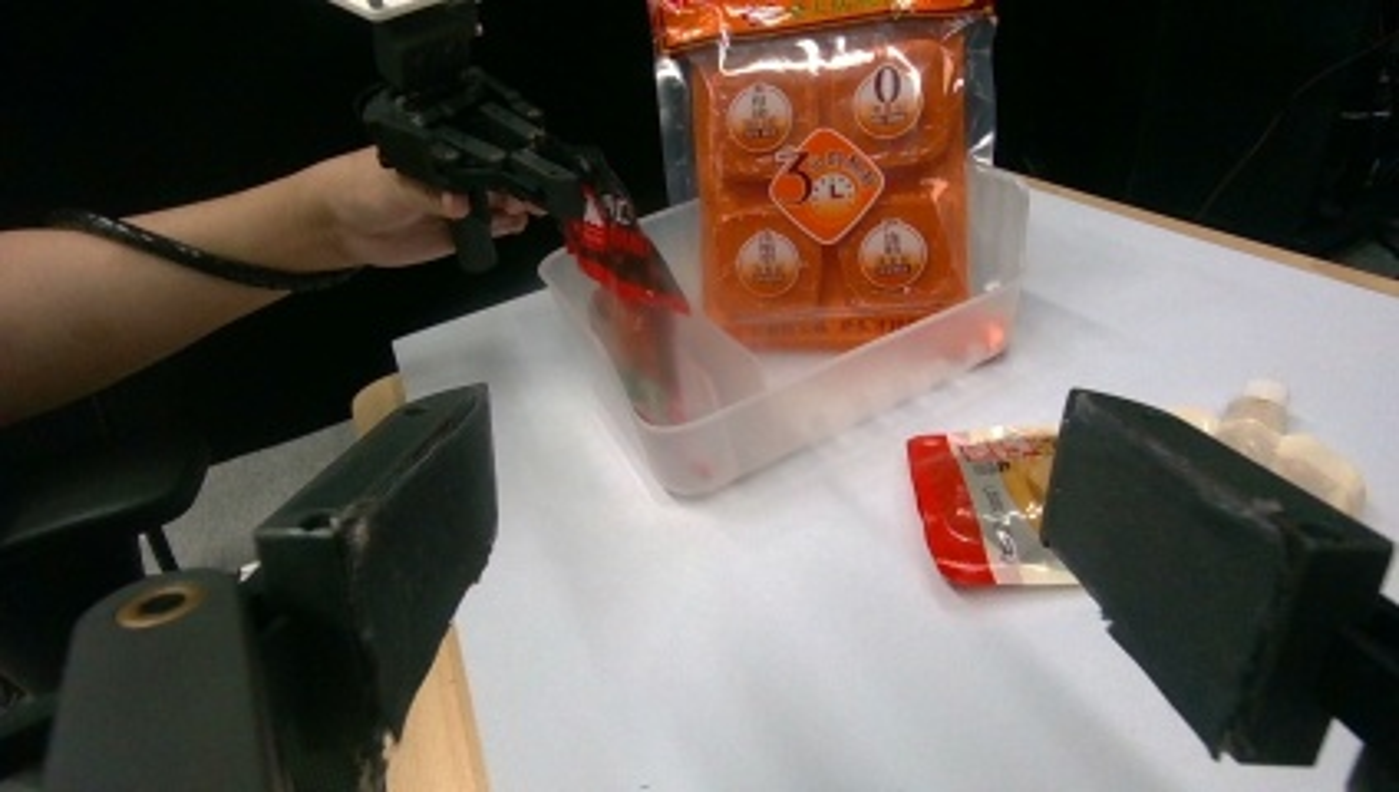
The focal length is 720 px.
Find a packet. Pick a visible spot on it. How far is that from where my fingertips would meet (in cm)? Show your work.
Where the fingertips would meet: pixel (754, 437), depth ≈ 11.2 cm
Packet: pixel (829, 110), depth ≈ 38.3 cm
Forward = object depth - fingertip depth = 38.3 - 11.2 = 27.1 cm
Right of the fingertips ≈ 6.2 cm
Down from the fingertips ≈ -15.9 cm
Distance = √(forward² + right² + down²) = √(27.1² + 6.2² + (-15.9)²) = 32.0 cm
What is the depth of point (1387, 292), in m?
0.401
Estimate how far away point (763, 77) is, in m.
0.387
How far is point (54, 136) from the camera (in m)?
0.892
